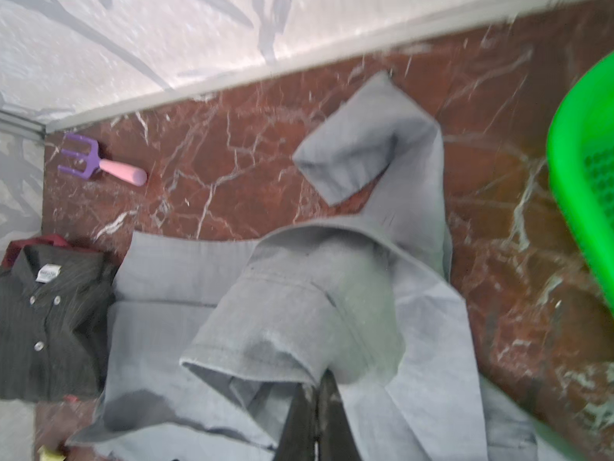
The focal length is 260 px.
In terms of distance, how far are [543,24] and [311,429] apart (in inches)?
15.37

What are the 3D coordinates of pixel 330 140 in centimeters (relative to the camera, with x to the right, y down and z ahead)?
(2.4, -8.9, 27.5)

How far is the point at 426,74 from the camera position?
29.7cm

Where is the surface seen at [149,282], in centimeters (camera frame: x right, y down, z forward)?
(-25.7, 7.9, 43.1)

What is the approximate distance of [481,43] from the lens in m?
0.278

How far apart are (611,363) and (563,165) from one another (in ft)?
0.629

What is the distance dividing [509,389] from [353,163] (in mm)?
270

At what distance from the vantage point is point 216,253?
390mm

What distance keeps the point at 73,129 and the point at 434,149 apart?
0.669 metres

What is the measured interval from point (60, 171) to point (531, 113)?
785 millimetres

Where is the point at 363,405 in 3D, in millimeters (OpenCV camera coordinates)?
(65, 188, 297)

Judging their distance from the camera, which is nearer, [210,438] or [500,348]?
[500,348]

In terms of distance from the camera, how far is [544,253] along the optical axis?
250 millimetres

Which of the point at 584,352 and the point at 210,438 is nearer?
the point at 584,352

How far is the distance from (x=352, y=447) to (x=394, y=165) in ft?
0.836

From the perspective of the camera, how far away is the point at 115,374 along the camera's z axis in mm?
416

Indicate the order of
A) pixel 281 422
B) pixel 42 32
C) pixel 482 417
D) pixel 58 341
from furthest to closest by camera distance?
pixel 58 341 → pixel 42 32 → pixel 482 417 → pixel 281 422

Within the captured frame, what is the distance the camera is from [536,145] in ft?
0.840

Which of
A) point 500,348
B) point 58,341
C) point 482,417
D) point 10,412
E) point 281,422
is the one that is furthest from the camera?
point 10,412

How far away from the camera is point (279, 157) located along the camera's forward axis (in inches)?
14.22

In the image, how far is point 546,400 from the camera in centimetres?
24.4

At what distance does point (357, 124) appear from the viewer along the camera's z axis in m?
0.255
